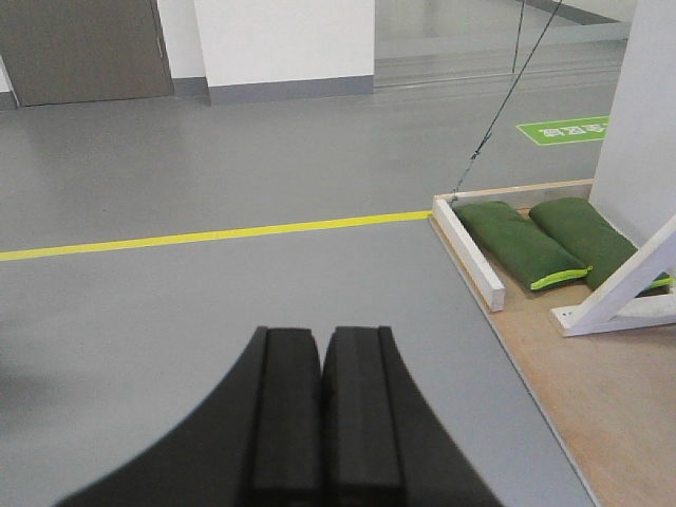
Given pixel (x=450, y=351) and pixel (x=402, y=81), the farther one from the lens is pixel (x=402, y=81).
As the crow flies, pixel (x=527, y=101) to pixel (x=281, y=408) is 3.01 m.
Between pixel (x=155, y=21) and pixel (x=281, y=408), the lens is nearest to pixel (x=281, y=408).
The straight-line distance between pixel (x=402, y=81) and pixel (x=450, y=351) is 2.25 m.
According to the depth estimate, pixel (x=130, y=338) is 1.41 m from the camera.
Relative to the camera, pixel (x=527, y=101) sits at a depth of 2.81 m.
